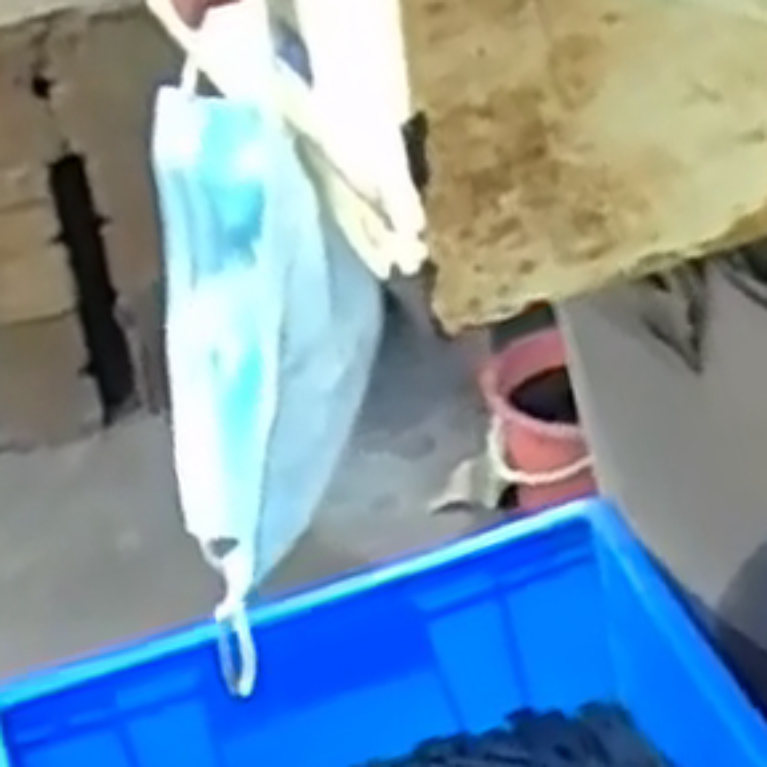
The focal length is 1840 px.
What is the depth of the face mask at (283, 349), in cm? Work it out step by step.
Endpoints: (191, 77), (235, 697)
True size: about 21.1 cm
Apparent size = sqrt((235 - 191)^2 + (697 - 77)^2) = 622 px
Depth = focal length * true size / apparent size = 1840 * 21.1 / 622 = 62.4 cm
